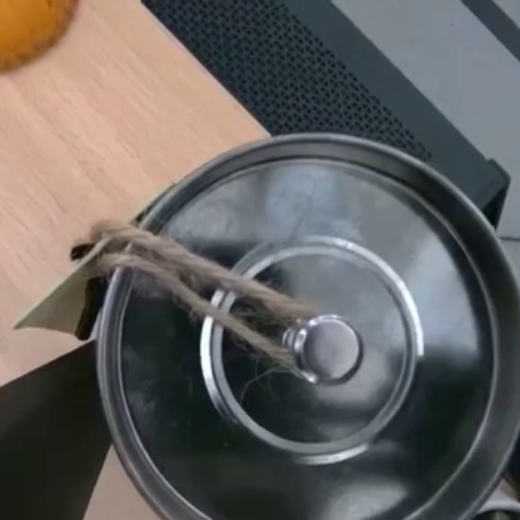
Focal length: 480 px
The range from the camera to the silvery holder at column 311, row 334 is 8 cm.
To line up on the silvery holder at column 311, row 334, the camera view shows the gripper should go up.
